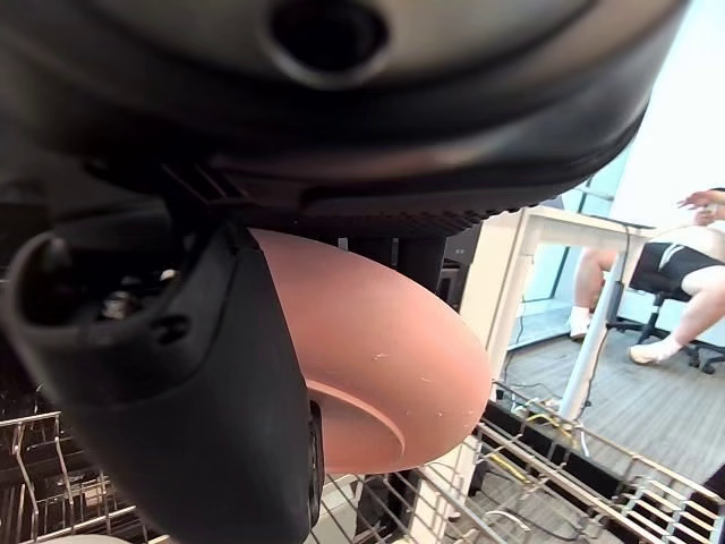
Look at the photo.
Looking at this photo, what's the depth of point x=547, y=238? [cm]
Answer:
63.3 cm
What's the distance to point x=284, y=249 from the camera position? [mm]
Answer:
85 mm
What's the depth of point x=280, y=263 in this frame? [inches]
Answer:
3.3 in
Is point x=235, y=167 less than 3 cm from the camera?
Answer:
nope
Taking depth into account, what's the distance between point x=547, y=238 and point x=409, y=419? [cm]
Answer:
63.1 cm
